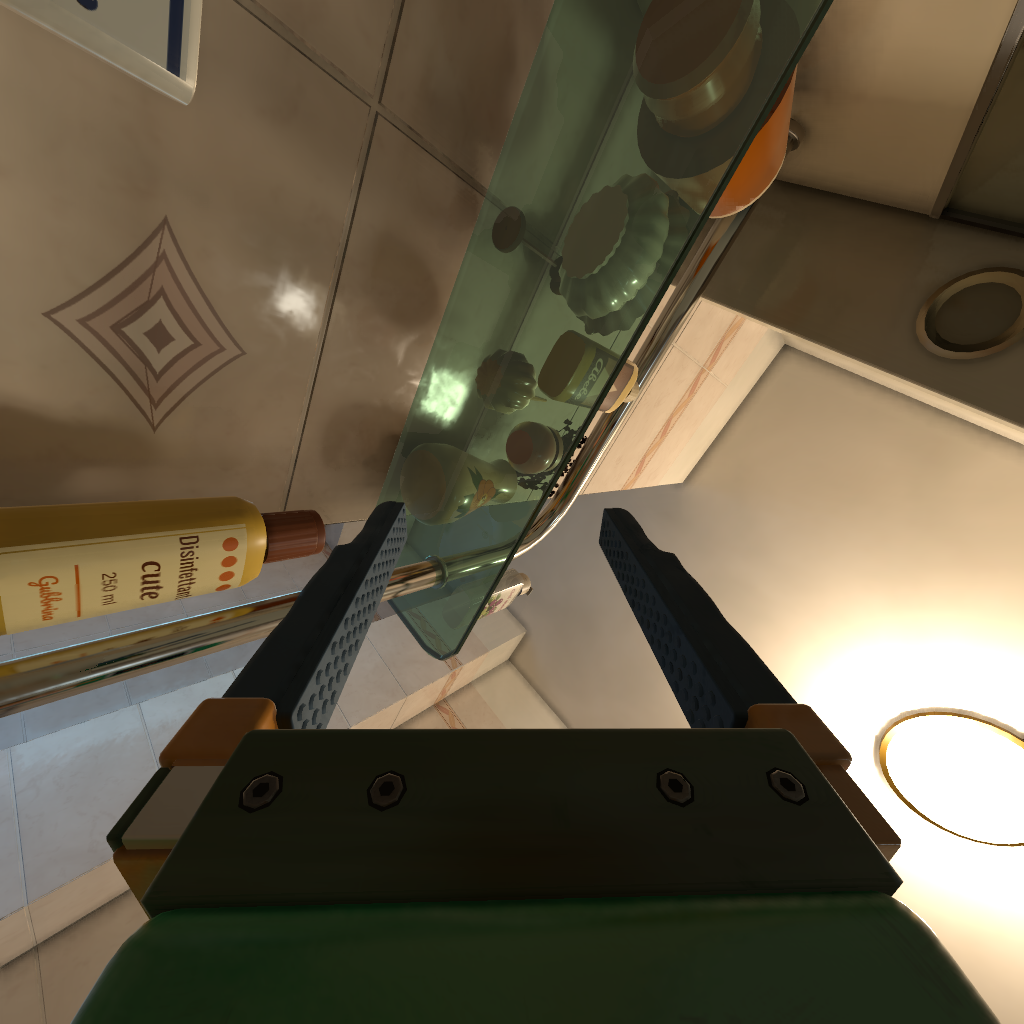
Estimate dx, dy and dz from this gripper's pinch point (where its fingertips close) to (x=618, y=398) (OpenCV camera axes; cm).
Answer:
(10.0, -10.8, 19.9)

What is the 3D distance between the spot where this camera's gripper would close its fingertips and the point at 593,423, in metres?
0.57

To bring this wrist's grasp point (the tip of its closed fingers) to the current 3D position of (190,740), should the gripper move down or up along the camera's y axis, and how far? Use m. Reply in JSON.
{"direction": "down", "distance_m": 0.031}

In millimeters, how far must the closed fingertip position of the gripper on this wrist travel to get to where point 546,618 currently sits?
1813

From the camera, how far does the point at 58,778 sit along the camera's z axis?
88.9 cm

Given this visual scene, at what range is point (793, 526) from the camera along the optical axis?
127.6 centimetres

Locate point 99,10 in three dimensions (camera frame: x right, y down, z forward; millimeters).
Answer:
(-116, -140, 112)

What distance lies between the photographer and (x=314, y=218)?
0.845ft

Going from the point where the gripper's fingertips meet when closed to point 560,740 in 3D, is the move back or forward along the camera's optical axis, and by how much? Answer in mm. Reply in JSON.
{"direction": "back", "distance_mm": 111}

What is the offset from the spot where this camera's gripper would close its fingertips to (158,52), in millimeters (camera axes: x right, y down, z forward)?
(-105, -145, -45)

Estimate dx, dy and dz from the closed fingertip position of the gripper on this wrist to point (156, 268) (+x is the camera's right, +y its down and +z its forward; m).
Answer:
(-0.194, -0.140, 0.055)

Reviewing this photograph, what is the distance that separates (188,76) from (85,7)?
0.02 metres

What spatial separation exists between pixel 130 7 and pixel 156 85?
0.02 m

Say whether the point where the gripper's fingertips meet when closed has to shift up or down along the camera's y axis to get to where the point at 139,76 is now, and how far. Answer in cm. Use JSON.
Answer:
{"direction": "up", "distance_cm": 14.2}

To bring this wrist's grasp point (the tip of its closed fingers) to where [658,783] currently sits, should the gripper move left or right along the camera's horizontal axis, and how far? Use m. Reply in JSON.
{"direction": "right", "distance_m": 0.022}

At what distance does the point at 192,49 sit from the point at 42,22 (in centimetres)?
3.5

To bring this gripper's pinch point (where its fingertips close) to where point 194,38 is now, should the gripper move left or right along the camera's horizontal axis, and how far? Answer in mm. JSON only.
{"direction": "left", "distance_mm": 97}

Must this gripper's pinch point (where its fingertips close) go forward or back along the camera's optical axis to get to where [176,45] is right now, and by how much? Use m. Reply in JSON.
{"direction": "back", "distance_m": 0.044}

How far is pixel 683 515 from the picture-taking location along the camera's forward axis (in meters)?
1.48

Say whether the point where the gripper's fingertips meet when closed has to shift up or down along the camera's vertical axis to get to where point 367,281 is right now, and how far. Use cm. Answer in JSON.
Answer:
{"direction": "up", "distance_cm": 17.8}
